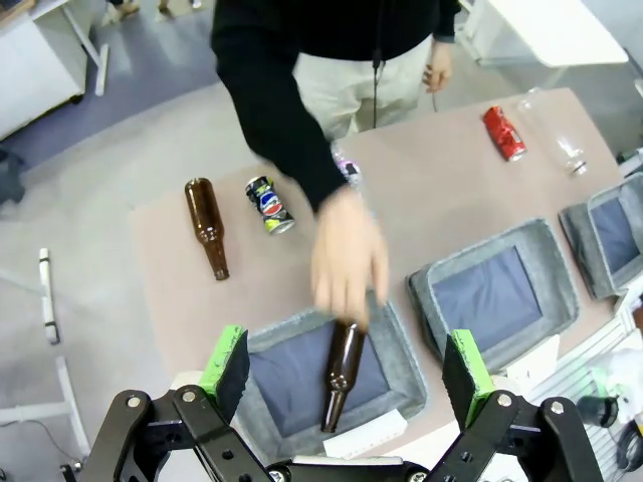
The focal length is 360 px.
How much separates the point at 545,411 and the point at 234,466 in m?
0.089

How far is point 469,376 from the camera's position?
11.0 centimetres

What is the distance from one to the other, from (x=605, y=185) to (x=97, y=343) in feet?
6.555

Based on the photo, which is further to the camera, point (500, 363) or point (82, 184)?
point (82, 184)

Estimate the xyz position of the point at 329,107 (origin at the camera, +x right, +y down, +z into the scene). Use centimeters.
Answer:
(1.8, -32.7, 81.9)

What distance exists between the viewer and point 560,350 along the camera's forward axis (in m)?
0.618

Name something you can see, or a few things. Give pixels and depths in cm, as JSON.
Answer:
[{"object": "BOTTLE basket", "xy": [407, 382], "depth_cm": 57.5}, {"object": "brown bottle", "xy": [206, 226], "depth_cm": 62.5}]

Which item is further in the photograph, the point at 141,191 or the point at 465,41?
the point at 465,41

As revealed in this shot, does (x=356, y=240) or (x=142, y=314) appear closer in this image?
(x=356, y=240)

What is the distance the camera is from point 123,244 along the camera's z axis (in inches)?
61.93

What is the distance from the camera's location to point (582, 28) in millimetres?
924

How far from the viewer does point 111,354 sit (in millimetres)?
1418

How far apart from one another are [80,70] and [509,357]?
8.571 feet

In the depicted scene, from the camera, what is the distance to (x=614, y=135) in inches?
73.17

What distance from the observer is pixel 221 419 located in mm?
93

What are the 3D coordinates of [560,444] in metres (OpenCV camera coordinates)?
(0.065, 0.054, 0.074)

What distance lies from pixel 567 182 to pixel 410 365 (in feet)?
1.926

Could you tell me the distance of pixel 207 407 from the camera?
0.319 feet
